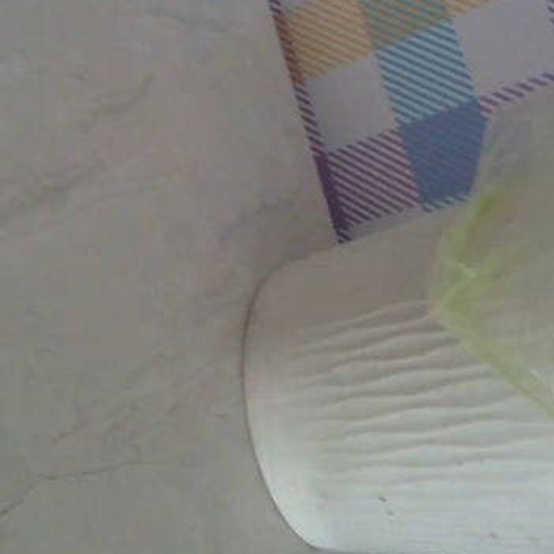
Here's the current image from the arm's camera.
How far to go forward till I'm level with the bin at (404, 449)? Answer: About 19 cm
What's the left-right and up-down distance between where the gripper is pointing and the bin at (404, 449)? Answer: Right 8 cm and down 21 cm
